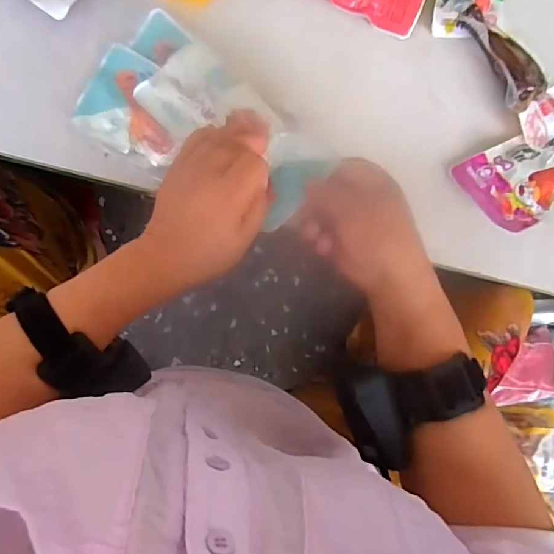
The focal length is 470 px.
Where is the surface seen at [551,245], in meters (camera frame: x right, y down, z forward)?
(0.248, -0.027, 0.473)

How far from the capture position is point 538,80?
18.78 inches

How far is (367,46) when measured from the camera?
47.1cm

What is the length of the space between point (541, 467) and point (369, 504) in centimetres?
65.3

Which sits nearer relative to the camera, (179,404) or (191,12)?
(179,404)

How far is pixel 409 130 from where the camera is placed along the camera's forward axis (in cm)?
46.3

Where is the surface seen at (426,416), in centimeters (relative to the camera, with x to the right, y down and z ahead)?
(9.5, 9.1, 32.0)

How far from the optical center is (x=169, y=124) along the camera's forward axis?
380 millimetres

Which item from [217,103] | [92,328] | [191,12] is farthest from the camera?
[191,12]

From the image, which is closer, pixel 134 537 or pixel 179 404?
pixel 134 537

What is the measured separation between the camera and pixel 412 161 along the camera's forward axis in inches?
18.11

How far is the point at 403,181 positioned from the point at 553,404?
55.3 cm

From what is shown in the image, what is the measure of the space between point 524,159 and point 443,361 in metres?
0.243

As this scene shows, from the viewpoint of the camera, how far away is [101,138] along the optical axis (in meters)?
0.393

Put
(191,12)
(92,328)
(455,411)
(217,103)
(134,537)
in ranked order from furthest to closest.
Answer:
(191,12) > (217,103) > (455,411) > (92,328) > (134,537)

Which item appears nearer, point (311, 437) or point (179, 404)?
point (179, 404)

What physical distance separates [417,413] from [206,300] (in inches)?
22.64

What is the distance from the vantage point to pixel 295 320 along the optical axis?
2.907 feet

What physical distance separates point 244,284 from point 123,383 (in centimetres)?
55.5

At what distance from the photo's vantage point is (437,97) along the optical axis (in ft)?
1.536

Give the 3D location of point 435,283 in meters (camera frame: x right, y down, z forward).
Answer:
(0.102, 0.005, 0.330)

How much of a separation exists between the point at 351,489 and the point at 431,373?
0.347 feet

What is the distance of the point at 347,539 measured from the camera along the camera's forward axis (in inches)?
8.47
